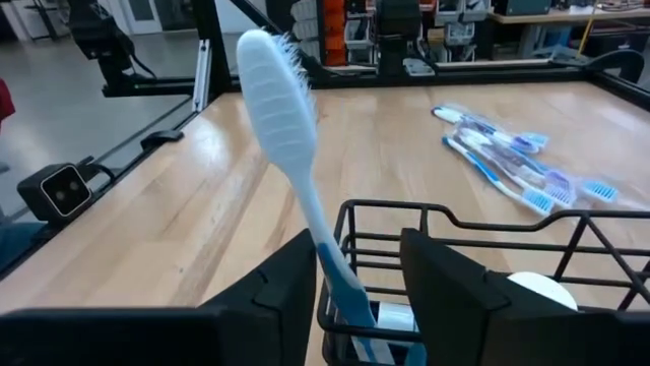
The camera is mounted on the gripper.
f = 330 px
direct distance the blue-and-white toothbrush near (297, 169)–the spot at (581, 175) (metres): 0.385
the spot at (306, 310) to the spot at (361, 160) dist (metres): 0.340
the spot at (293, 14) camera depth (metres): 2.582
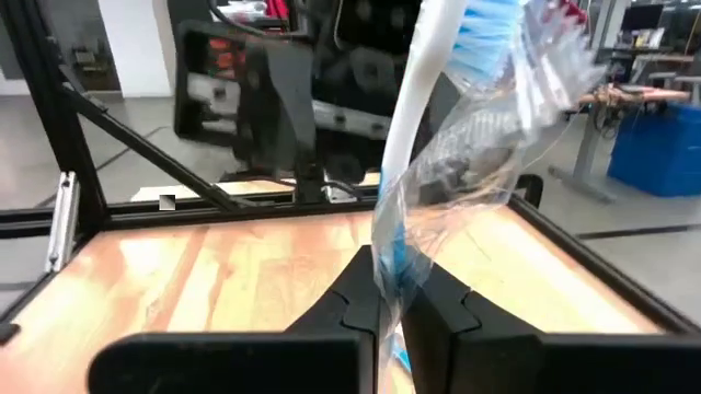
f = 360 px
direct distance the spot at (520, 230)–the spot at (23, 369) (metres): 0.652
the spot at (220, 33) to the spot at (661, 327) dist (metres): 0.502
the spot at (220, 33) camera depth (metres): 0.162
